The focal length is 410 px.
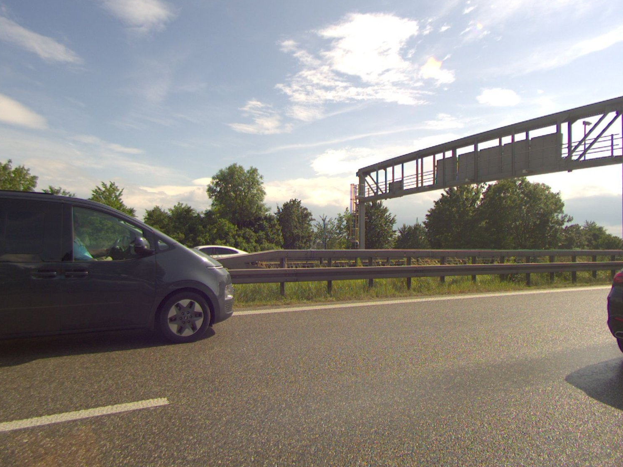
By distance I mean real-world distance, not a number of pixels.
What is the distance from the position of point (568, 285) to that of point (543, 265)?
122 cm

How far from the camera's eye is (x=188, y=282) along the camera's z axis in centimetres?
559

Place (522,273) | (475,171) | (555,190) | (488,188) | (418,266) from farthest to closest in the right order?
1. (555,190)
2. (488,188)
3. (475,171)
4. (522,273)
5. (418,266)

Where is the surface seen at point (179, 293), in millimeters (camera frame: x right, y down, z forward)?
(-1823, 790, 5536)

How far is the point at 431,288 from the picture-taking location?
1144 cm

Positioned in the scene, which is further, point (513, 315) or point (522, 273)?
point (522, 273)

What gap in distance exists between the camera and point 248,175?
37.2 meters

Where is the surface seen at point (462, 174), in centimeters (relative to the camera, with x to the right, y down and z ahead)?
(1013, -380, 2823)

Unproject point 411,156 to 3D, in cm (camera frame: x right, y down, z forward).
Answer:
(780, -576, 3251)

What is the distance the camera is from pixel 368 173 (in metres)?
36.9

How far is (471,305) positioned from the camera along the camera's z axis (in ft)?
29.8

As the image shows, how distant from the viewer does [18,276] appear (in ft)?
15.0

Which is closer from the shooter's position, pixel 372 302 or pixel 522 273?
pixel 372 302

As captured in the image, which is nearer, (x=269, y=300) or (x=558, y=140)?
(x=269, y=300)

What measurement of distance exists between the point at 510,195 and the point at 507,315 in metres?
46.4

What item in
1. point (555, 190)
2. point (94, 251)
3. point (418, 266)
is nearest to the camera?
point (94, 251)

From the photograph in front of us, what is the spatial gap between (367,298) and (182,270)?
526cm

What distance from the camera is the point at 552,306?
9108mm

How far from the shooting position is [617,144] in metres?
19.8

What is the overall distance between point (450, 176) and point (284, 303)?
76.3 feet

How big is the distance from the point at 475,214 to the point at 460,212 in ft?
5.32

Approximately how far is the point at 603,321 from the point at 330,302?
4981 millimetres

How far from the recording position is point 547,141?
23.5 m
